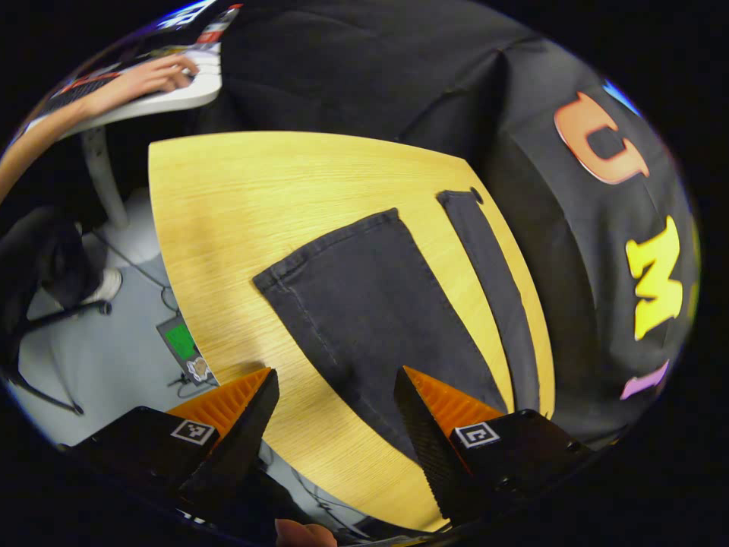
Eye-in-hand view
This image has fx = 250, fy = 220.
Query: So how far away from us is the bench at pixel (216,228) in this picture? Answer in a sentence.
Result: The camera is separated from the bench at pixel (216,228) by 149 mm.
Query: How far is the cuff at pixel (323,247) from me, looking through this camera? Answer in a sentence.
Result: The camera is separated from the cuff at pixel (323,247) by 196 mm.
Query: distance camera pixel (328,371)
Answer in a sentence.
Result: Relative to the camera, pixel (328,371) sits at a depth of 164 mm.
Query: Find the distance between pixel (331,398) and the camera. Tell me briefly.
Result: In camera coordinates, pixel (331,398) has a depth of 157 mm.
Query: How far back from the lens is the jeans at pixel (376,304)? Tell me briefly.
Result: The depth at the jeans at pixel (376,304) is 209 mm.
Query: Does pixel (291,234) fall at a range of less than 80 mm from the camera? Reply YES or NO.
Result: NO
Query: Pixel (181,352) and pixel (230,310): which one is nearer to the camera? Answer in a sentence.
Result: Comparing pixel (181,352) with pixel (230,310), the nearer to the camera is pixel (230,310).
